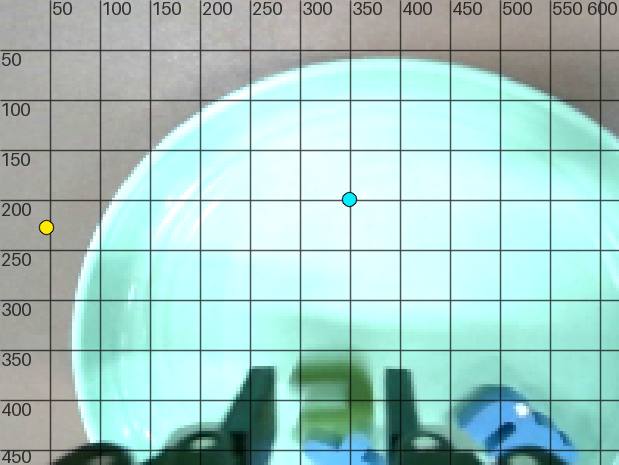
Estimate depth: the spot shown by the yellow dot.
8.2 inches
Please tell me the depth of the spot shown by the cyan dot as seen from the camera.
7.1 inches
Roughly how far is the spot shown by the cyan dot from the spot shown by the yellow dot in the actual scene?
4.3 inches
